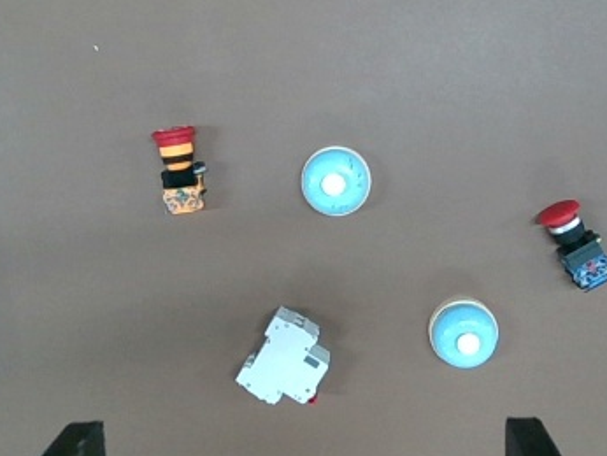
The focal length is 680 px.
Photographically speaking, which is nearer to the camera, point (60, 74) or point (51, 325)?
point (60, 74)

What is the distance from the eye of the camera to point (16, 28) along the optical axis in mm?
637

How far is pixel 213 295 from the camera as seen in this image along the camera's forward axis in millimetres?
664

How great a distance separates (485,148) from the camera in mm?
614

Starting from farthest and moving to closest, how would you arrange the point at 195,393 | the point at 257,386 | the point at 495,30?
1. the point at 195,393
2. the point at 257,386
3. the point at 495,30

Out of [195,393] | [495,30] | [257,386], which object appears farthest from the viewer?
[195,393]

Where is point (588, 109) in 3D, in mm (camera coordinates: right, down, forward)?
(261, -108, 598)

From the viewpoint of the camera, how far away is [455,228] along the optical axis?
0.630 meters

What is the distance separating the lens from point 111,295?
26.53 inches

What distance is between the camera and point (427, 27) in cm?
60.0

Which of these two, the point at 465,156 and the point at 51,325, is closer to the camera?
the point at 465,156

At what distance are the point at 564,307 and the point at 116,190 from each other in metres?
0.438

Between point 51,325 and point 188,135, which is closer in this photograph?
point 188,135

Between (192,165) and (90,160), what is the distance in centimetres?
10.5

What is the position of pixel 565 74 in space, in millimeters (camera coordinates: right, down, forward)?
(239, -140, 595)

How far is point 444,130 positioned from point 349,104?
0.091 metres

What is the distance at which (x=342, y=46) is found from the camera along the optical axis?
24.05 inches

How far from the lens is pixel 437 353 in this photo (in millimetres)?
628

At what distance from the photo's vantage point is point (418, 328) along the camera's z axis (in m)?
0.650

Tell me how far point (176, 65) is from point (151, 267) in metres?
0.193

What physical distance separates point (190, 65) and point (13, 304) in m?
0.291

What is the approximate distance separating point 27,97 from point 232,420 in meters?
0.367

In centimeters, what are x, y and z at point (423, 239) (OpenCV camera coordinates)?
(11.3, 1.0, 63.5)
